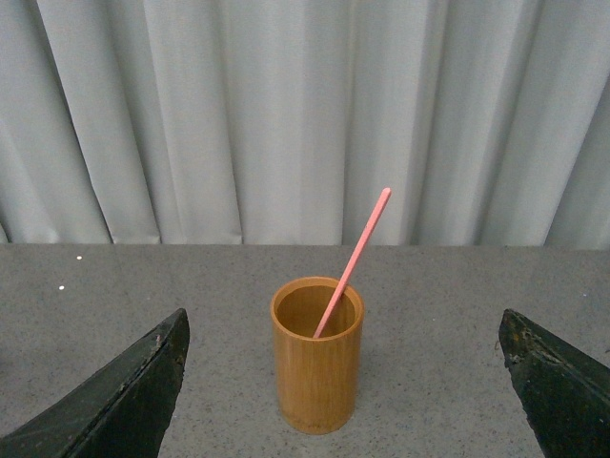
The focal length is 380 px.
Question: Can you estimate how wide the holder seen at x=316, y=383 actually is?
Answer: 71 millimeters

